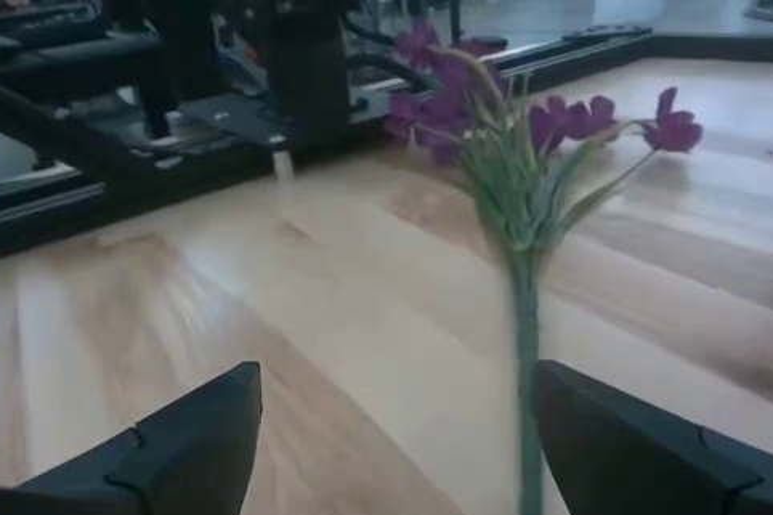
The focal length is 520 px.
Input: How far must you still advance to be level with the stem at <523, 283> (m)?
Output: 0.093 m.
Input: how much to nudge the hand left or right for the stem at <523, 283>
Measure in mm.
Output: Right by 57 mm.
